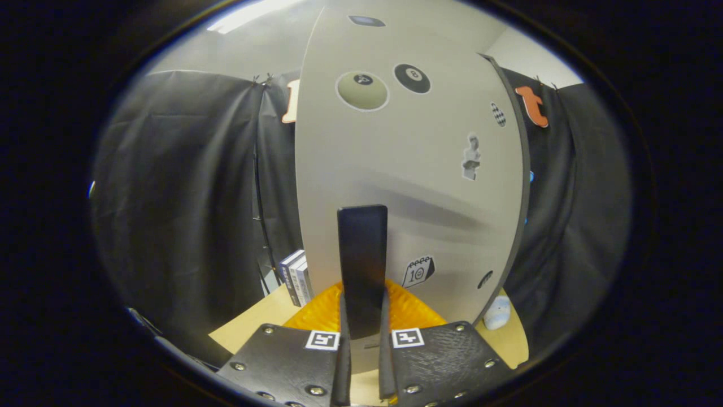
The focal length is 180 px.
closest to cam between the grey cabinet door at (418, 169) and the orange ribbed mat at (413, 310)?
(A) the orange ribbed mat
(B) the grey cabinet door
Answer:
A
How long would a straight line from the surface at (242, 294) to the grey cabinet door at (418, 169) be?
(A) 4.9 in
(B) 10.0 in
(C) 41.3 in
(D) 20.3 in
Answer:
C
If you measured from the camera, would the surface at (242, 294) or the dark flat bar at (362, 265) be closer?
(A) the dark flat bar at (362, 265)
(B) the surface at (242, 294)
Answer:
A
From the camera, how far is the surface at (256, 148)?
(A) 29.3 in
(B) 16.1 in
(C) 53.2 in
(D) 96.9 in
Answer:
A
